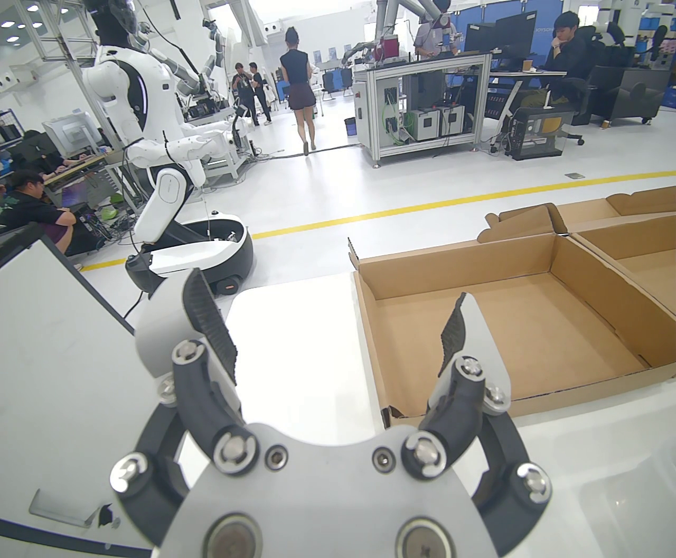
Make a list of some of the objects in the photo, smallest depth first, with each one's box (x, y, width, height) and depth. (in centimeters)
open cardboard box: [350, 233, 326, 193]; 31.2 cm
white desk: [227, 273, 449, 285]; 35.3 cm
white humanoid robot: [83, 0, 170, 294]; 99.1 cm
black computer monitor: [494, 11, 43, 48]; 203.1 cm
white desk: [490, 70, 76, 76]; 222.6 cm
black computer tower: [505, 105, 69, 56]; 233.5 cm
black computer monitor: [463, 23, 32, 29]; 241.4 cm
blue trash bin: [344, 117, 13, 19]; 410.0 cm
office chair: [341, 68, 13, 29]; 523.1 cm
office chair: [322, 72, 14, 28]; 535.5 cm

